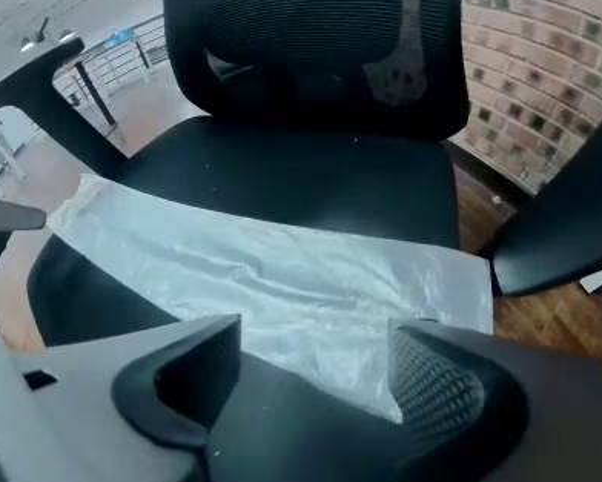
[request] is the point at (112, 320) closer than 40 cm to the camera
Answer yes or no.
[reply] yes
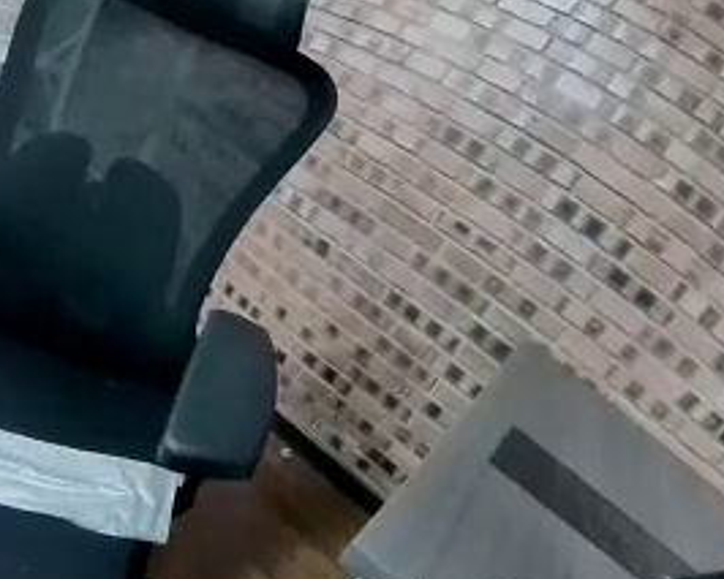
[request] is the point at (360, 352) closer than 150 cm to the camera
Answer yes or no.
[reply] yes
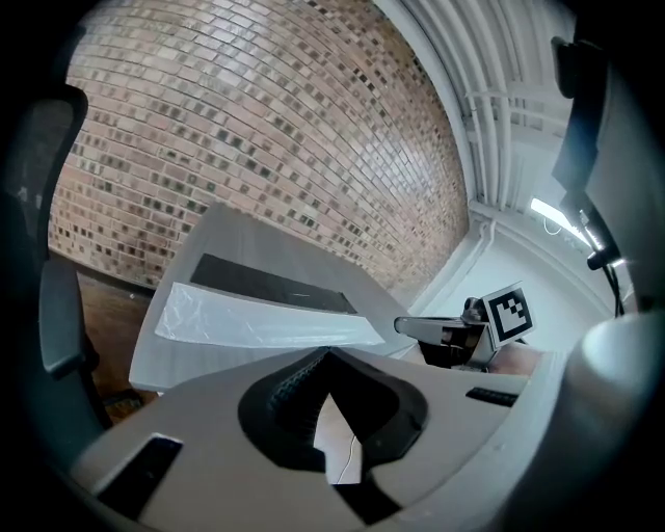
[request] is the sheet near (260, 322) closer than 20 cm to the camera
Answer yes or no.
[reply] no
